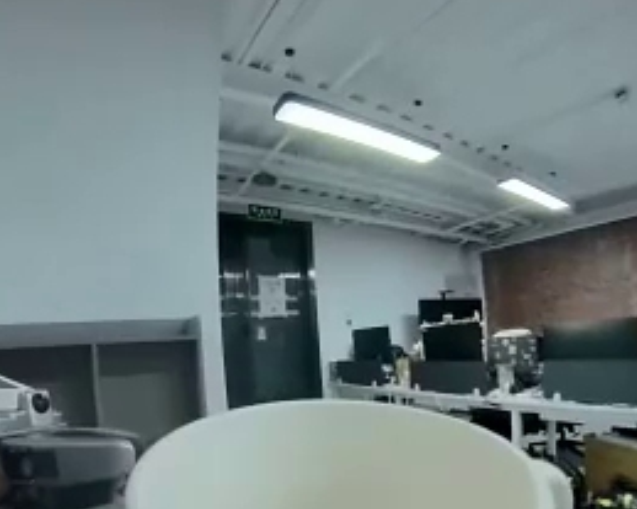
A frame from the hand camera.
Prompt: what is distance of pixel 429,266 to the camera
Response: around 18 ft

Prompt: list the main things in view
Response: white cup, ceiling lights, dark door, monitors, desks, brick wall

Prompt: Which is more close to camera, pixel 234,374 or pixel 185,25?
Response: pixel 185,25

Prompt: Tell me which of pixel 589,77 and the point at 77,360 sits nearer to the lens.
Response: the point at 77,360

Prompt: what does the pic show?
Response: An office with desks and monitors, a dark door and lit ceiling lights, with a pale rounded cup-like object close to the camera.

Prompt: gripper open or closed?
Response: can't tell, no fingers visible

